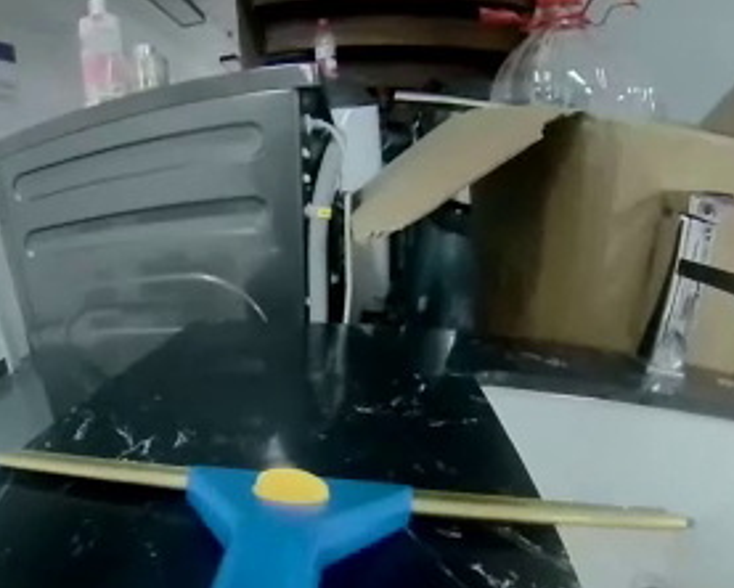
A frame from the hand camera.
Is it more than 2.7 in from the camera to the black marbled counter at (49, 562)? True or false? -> True
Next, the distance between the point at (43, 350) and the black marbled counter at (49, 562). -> 655 mm
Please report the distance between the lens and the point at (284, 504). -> 114 mm
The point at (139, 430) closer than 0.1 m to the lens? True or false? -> False
